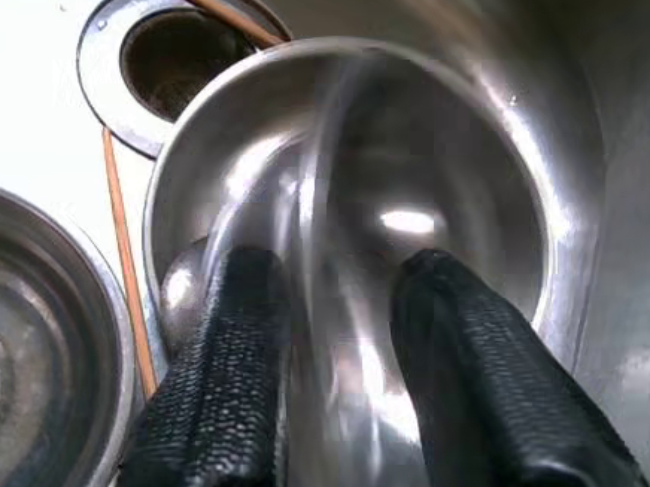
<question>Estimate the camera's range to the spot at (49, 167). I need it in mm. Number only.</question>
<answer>250</answer>
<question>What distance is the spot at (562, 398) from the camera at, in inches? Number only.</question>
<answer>2.5</answer>
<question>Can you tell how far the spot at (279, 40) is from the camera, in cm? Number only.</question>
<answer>29.8</answer>
